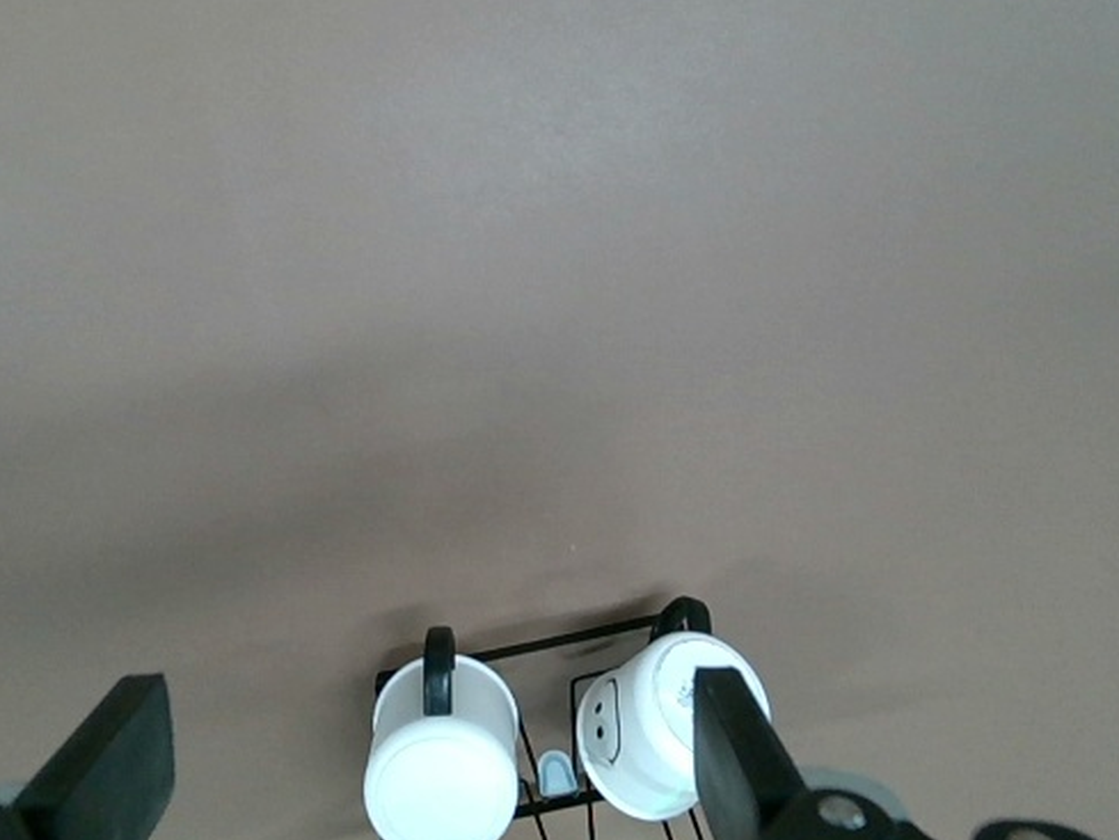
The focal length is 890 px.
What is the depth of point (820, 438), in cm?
61.4
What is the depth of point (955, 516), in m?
0.628
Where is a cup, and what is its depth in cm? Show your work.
Pixel: (445, 749)
Endpoints: (374, 746), (513, 746)
Size in the image = 513 - 374 = 139 px
Actual size ≈ 7.9 cm
Depth = focal length × actual size / size in the image = 890 × 7.9 / 139 = 50.6 cm
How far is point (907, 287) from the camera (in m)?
0.599
